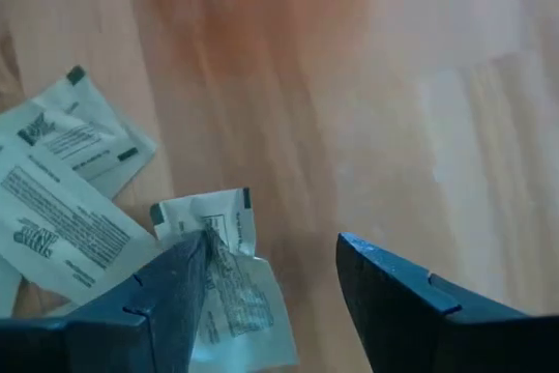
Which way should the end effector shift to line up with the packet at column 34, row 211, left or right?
left

